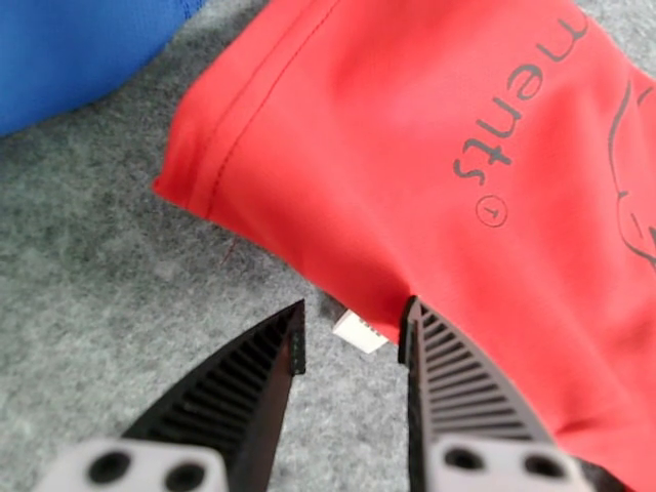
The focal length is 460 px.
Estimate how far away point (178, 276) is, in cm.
14.4
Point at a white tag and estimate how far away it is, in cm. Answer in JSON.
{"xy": [361, 333], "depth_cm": 14.8}
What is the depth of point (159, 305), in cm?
14.2
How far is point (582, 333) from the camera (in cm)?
15.1
